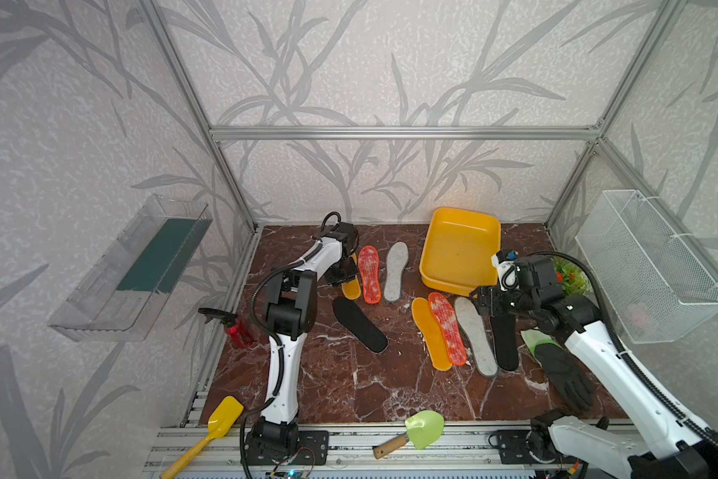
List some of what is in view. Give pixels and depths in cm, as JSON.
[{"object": "near yellow insole", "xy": [421, 312], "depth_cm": 98.4}, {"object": "white wire basket", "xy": [667, 292], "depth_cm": 61.7}, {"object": "green garden trowel", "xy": [423, 428], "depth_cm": 77.6}, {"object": "red spray bottle", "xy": [240, 339], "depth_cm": 90.4}]
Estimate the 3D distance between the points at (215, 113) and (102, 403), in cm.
77.9
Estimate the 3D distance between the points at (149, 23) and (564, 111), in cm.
110.2
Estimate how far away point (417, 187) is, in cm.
114.2
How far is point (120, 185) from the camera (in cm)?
66.8
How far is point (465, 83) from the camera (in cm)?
86.9
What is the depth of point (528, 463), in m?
0.726
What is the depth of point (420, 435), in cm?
76.5
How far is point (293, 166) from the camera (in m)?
1.074
